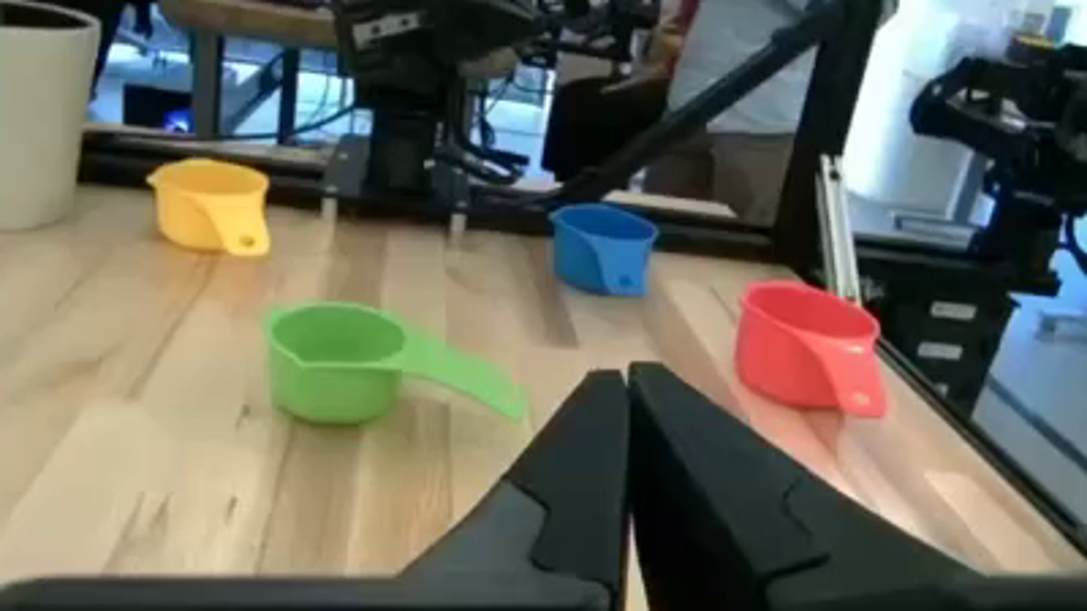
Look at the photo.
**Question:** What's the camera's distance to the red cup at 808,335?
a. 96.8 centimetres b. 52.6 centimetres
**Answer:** b

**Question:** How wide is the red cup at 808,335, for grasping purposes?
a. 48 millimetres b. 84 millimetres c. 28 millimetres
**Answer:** b

